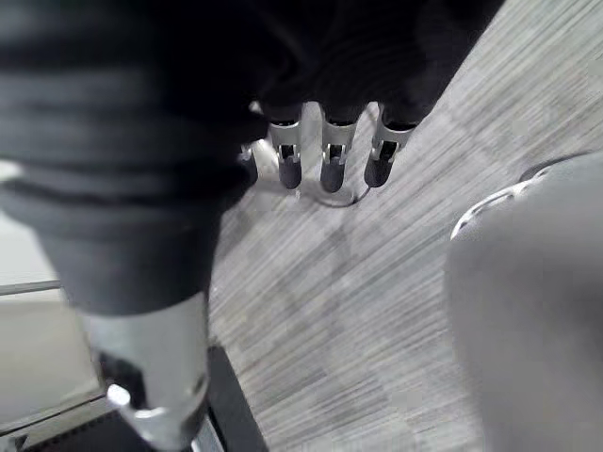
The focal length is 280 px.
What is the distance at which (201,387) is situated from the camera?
0.086m

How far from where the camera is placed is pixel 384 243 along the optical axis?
617 millimetres

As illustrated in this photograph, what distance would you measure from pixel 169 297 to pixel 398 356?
657 millimetres

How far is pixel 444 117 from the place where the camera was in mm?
555

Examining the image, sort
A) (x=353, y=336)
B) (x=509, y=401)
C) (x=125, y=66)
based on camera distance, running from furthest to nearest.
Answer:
(x=353, y=336), (x=509, y=401), (x=125, y=66)

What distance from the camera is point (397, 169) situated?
0.597 meters

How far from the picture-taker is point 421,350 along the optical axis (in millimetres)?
591

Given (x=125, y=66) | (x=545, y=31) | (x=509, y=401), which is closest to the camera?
(x=125, y=66)

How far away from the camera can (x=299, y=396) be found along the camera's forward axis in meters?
0.781

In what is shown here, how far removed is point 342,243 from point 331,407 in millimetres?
422

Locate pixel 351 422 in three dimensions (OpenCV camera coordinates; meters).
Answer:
(0.139, 0.456, 0.697)

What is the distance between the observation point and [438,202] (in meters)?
0.558

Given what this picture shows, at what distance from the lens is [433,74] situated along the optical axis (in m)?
0.078

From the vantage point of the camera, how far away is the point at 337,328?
0.696 m

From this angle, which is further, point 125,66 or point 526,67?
point 526,67

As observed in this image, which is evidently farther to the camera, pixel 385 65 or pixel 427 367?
pixel 427 367

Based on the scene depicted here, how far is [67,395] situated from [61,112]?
4.026ft

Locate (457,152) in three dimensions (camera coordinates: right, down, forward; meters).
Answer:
(0.307, -0.156, 0.543)

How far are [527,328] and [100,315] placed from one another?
6.70 inches

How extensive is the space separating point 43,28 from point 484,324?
0.201 meters

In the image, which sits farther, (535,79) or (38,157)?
(535,79)

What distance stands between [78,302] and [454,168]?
0.611 meters

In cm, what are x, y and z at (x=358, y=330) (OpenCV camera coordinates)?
(14.9, 22.1, 66.6)
